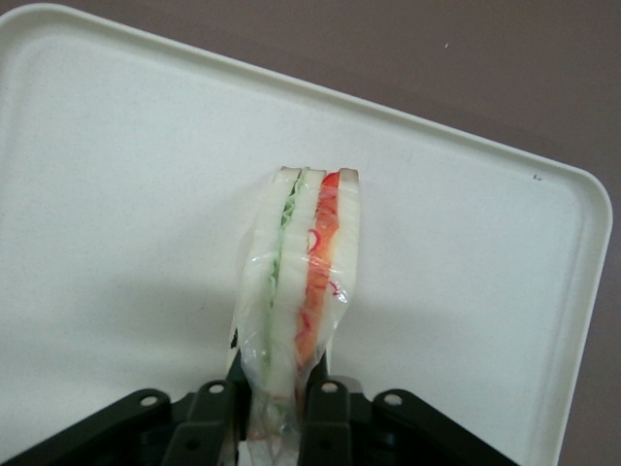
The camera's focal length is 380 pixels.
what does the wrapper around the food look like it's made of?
Clear plastic film
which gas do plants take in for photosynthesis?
Carbon dioxide
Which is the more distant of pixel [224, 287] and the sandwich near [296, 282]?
pixel [224, 287]
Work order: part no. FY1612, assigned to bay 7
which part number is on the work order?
The part number is FY1612.
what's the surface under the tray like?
The tray is on a plain brownish-grey surface.
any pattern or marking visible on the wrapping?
Yes, there are small red curved markings printed on the clear wrap.
